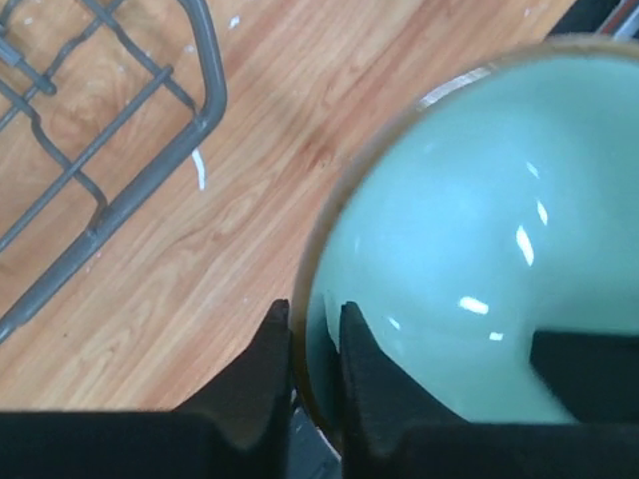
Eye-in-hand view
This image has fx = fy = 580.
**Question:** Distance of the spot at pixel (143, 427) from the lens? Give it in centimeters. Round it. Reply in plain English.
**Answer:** From the lens, the spot at pixel (143, 427) is about 3 centimeters away.

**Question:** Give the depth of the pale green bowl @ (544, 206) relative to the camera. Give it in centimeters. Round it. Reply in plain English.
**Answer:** Relative to the camera, the pale green bowl @ (544, 206) sits at a depth of 17 centimeters.

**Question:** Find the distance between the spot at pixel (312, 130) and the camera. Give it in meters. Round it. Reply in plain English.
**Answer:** In camera coordinates, the spot at pixel (312, 130) has a depth of 0.31 meters.

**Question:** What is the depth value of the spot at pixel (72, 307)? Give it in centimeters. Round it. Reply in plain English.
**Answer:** Relative to the camera, the spot at pixel (72, 307) sits at a depth of 31 centimeters.

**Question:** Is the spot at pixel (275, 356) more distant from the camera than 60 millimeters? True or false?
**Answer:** True.

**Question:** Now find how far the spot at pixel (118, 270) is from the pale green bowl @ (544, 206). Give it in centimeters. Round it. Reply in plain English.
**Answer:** From the pale green bowl @ (544, 206) to the spot at pixel (118, 270) it is 23 centimeters.

